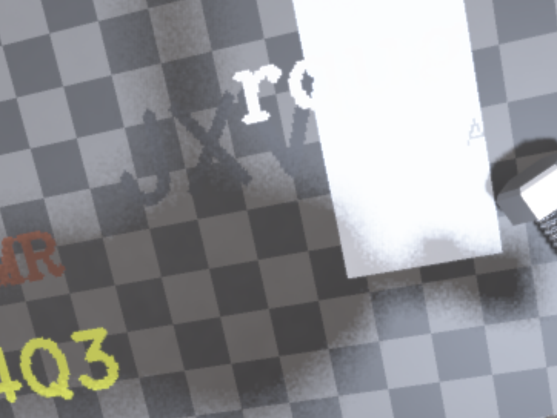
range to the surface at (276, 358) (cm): 21.1
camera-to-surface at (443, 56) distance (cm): 19.2
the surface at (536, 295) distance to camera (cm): 19.8
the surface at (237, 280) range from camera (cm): 20.9
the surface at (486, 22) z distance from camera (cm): 18.9
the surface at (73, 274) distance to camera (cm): 21.7
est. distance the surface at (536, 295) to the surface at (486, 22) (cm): 7.3
